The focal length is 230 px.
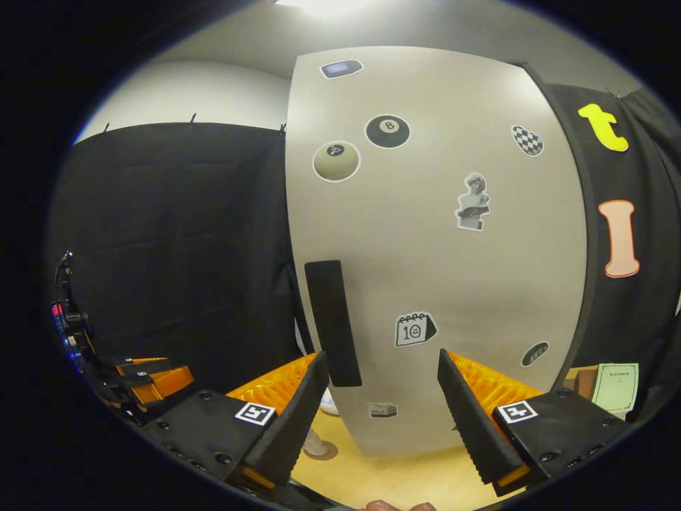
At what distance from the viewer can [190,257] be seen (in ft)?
2.79

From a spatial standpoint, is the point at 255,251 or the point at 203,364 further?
the point at 255,251

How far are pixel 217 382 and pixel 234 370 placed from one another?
0.13 metres

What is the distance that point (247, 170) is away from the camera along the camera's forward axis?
42.63 inches

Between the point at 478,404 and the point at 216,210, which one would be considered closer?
the point at 478,404

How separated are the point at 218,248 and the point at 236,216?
0.668ft

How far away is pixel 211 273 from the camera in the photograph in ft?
3.01

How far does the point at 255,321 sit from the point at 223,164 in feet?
2.99

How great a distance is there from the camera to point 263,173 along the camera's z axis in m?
1.16

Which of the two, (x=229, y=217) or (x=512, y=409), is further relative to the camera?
(x=229, y=217)

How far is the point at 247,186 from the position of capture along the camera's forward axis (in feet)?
3.54

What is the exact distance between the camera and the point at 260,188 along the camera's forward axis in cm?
113.8

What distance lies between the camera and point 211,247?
0.93 metres

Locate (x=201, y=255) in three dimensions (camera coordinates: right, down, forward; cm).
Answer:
(-63.7, -0.6, 89.0)

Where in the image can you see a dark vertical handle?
(333, 323)

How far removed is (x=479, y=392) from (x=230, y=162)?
4.276 ft

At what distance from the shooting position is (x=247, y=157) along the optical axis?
1.08 meters

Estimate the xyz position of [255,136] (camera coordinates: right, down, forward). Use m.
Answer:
(-0.540, -0.790, 1.118)
